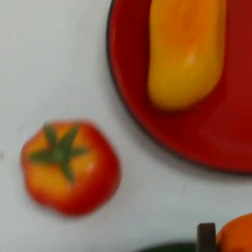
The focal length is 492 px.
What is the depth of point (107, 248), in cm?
39.4
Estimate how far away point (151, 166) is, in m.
0.408
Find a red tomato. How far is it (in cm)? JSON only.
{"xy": [69, 166], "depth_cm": 35.8}
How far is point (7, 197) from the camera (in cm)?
41.9
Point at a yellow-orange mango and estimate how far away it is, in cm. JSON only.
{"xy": [184, 43], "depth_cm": 37.5}
